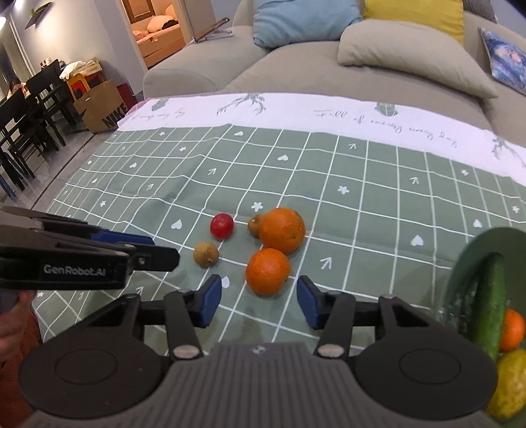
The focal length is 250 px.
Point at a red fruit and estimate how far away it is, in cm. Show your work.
Location: (222, 226)
Opposite edges: (215, 239), (228, 214)
Span in pixels = sqrt((228 - 215)**2 + (239 - 214)**2) = 28 px
Physical span ~ 3.1 cm
Distance from the camera = focal length * physical span / span in pixels = 250 * 3.1 / 28 = 27.7 cm
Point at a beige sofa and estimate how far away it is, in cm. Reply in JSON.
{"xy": [296, 66], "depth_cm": 56.7}
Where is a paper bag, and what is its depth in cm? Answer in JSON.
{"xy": [102, 105], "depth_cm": 140.1}
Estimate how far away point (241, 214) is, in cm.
29.3
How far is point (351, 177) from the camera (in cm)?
29.9
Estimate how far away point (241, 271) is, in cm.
24.9
